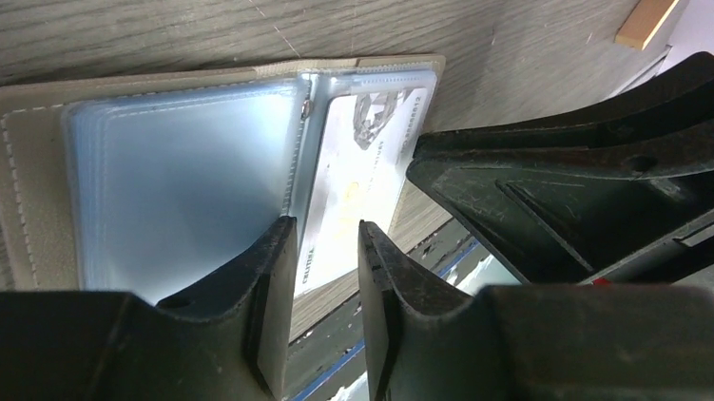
How far forward must the end effector still travel before its fingertips come level with the white credit card at column 375, row 120?
(a) 0.8 cm
(b) 1.6 cm
(c) 3.2 cm
(d) 6.3 cm
Answer:
c
Tell me if the white credit card at column 375, row 120 is further right than the fingers.
(a) Yes
(b) No
Answer:
a
